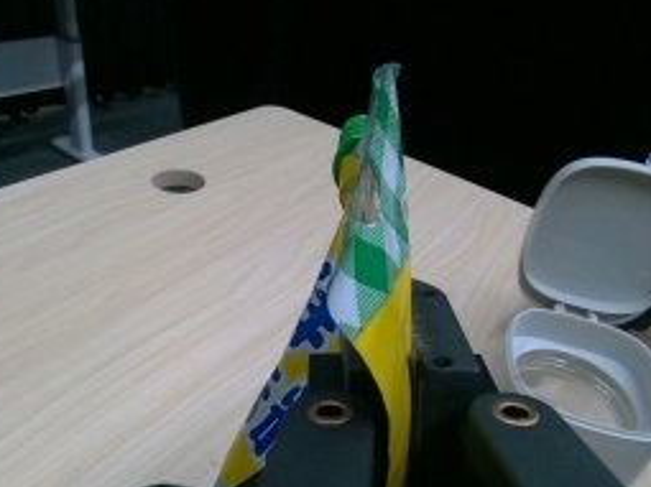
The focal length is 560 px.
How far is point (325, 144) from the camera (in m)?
0.66
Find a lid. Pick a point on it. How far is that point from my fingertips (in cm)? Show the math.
Where the fingertips would meet: pixel (387, 325), depth ≈ 11.4 cm
Lid: pixel (619, 220), depth ≈ 26.6 cm
Forward = object depth - fingertip depth = 26.6 - 11.4 = 15.2 cm
Right of the fingertips ≈ 12.5 cm
Down from the fingertips ≈ -4.0 cm
Distance = √(forward² + right² + down²) = √(15.2² + 12.5² + (-4.0)²) = 20.1 cm
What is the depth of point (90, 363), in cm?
34.0
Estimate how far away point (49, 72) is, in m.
1.73
